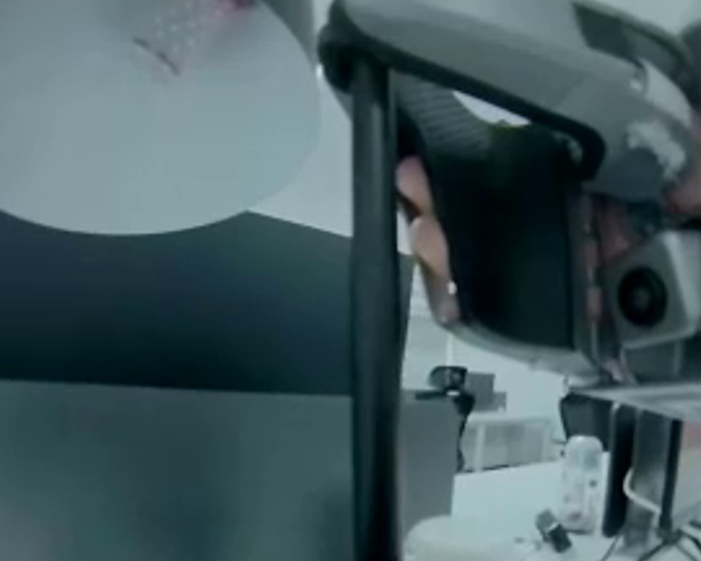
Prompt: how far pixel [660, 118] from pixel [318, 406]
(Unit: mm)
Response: 267 mm.

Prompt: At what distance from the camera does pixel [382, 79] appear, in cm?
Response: 11.2 cm.

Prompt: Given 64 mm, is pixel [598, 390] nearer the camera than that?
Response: No.

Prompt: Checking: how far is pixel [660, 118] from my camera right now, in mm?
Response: 92 mm.

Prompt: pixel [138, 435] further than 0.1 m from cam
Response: Yes.

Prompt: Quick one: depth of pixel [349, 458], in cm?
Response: 29.1 cm.

